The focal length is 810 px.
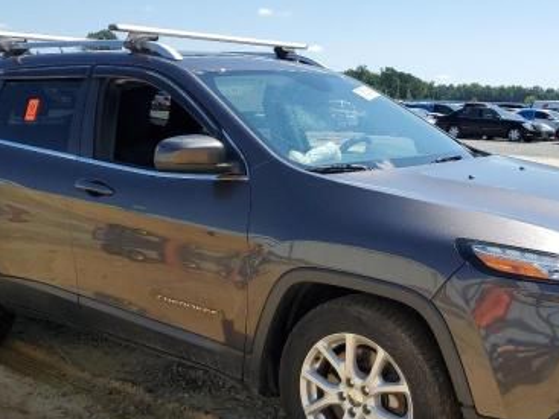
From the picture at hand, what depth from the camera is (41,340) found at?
5199 mm

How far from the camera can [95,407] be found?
4.18 m

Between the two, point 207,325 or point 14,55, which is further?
point 14,55

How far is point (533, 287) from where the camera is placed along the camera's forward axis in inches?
109

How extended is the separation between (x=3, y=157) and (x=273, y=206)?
6.47 ft

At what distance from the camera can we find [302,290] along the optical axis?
3.35m

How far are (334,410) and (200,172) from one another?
1.20 m

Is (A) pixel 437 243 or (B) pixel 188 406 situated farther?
(B) pixel 188 406

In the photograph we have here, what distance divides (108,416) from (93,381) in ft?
1.67

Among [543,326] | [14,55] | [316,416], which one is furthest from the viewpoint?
[14,55]

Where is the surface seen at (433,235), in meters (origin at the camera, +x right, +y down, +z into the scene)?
(0.57, 0.10, 2.98)

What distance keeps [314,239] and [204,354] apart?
86 cm

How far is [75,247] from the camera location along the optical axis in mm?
4167

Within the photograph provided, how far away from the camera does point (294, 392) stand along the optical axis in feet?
11.1

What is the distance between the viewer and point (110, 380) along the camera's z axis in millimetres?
4539

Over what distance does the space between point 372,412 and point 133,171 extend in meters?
1.66

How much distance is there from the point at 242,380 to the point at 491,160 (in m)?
1.77

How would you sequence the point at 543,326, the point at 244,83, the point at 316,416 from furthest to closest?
the point at 244,83
the point at 316,416
the point at 543,326

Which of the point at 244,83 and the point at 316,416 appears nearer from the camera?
the point at 316,416

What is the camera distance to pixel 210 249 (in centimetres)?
355

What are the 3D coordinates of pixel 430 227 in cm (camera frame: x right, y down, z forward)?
(56, 7, 301)

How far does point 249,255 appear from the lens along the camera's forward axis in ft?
11.2

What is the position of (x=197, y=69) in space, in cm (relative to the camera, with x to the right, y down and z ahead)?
(-40, -67, 397)
